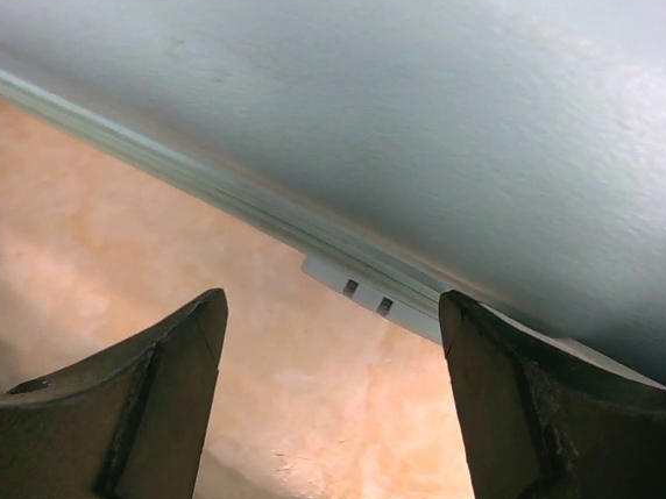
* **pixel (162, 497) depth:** 9.6 cm
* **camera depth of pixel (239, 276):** 29.6 cm
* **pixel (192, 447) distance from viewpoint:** 11.6 cm
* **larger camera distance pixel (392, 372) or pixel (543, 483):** Pixel (392, 372)
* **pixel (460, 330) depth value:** 12.6 cm
